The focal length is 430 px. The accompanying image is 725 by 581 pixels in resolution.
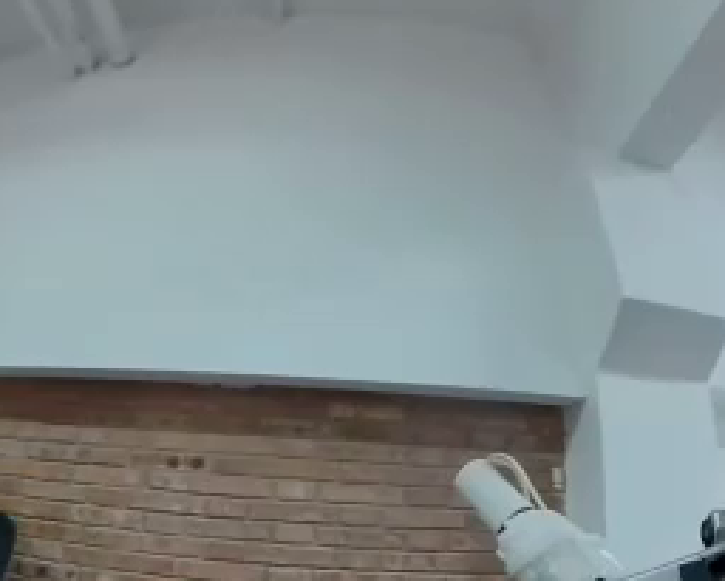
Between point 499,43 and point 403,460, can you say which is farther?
point 499,43

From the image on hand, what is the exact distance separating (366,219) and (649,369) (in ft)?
3.121

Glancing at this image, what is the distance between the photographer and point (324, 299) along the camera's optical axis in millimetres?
1215

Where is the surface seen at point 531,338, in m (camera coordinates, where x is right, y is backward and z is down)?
(0.486, -1.204, 0.122)

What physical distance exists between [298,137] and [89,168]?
30.31 inches

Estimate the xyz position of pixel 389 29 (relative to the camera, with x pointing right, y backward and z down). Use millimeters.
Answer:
(128, -1932, -1190)

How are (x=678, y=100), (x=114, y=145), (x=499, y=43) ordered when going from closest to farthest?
(x=678, y=100)
(x=114, y=145)
(x=499, y=43)

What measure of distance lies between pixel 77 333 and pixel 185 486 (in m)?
0.565

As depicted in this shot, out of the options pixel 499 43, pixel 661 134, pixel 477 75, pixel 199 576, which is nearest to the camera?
pixel 199 576

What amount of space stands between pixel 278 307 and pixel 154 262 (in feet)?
1.408

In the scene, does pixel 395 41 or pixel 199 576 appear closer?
pixel 199 576

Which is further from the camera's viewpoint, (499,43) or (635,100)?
(499,43)

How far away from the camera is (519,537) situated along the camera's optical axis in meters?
0.233

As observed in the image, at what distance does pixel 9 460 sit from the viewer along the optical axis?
1040 mm

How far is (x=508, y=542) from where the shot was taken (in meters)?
0.236

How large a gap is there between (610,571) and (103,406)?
1362mm

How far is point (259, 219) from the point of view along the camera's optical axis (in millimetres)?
1345

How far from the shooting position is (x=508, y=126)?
1647 millimetres

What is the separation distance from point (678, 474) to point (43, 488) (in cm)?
188.3

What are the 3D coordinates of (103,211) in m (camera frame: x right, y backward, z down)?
(-0.860, -1.354, -0.310)

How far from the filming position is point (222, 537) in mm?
987

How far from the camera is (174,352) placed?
111.1 cm

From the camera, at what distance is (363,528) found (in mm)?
1031
